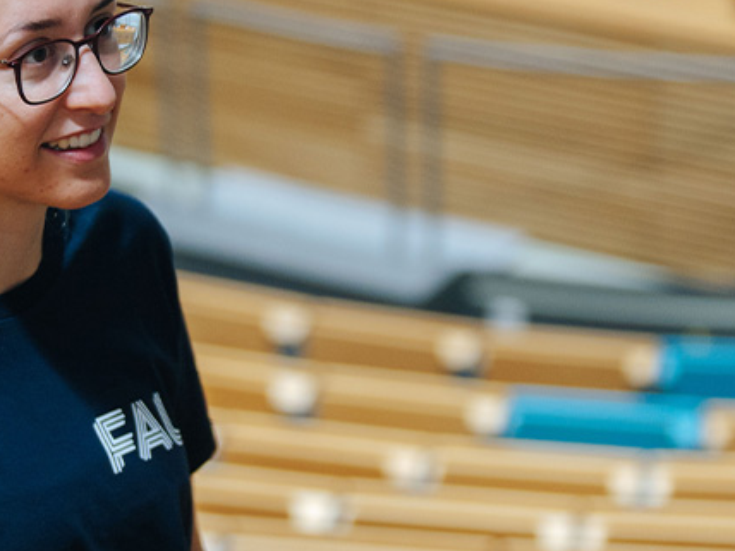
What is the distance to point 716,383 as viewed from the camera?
19.2ft

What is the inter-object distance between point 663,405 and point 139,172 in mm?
3286

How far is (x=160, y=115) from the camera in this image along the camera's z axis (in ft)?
25.7

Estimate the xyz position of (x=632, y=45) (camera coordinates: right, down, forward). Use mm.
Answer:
(999, -869, 7319)

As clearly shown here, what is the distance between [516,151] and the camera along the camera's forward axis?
764 cm

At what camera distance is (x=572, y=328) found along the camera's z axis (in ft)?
22.8

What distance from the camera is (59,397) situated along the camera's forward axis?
5.43 feet

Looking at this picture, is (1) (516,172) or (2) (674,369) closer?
(2) (674,369)

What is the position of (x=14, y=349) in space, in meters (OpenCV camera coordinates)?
(-0.31, 0.06, 1.64)

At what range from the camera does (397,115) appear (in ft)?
24.3

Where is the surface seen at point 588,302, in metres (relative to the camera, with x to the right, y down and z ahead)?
(0.80, 0.10, 7.02)

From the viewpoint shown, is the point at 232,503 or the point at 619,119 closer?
the point at 232,503

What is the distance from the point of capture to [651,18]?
7.27 metres

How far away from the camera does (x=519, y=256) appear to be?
7.61m

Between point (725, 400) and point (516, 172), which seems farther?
point (516, 172)

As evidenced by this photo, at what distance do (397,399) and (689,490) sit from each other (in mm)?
847

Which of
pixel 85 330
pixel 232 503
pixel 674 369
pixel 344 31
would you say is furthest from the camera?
pixel 344 31

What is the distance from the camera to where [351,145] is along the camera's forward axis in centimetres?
780

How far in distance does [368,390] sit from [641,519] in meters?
1.04

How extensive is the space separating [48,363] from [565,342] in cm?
434

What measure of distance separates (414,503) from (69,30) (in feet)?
9.57

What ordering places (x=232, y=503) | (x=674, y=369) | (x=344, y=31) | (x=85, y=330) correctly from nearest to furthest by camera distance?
(x=85, y=330) < (x=232, y=503) < (x=674, y=369) < (x=344, y=31)

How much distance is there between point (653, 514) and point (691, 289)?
298 centimetres
